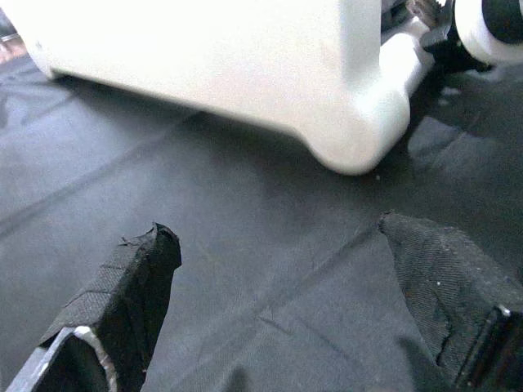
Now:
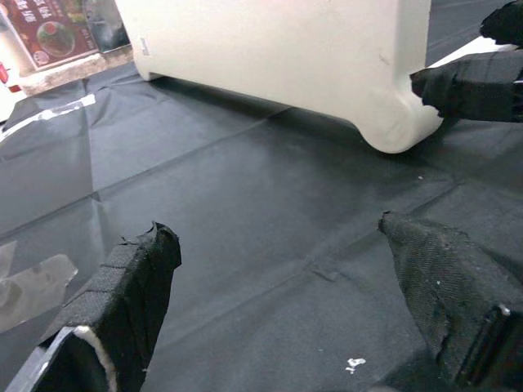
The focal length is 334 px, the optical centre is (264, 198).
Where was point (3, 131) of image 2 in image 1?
out of view
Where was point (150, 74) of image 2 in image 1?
[53, 71]
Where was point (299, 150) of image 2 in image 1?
[239, 168]
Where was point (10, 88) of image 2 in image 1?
out of view
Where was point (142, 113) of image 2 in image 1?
[44, 124]
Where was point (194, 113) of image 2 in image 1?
[108, 122]
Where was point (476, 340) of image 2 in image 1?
on the gripper
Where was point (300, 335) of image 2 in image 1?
out of view
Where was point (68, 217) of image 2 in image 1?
out of view
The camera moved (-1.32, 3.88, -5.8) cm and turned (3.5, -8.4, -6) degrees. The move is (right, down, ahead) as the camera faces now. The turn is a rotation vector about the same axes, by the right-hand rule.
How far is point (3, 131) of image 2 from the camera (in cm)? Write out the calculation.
Same point in image 1: out of view, so can't triangulate
Depth ≈ 60.2 cm
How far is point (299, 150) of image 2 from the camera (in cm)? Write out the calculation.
Same point in image 1: (239, 168)
Lens distortion: small
Without the rotation = (239, 168) rotated by (-3.5, 8.4, 6) degrees = (290, 189)
Disparity in y = 189 - 150 = 39 px
Pixels from centre = 189 - 198 = -9 px
Depth = (focal length * move down - pixels from centre * move ahead) / disparity = (334 * 3.88 - (-9) * (-5.8)) / 39 = (1295.92 - 52.2) / 39 = 1243.72 / 39 = 31.9 cm
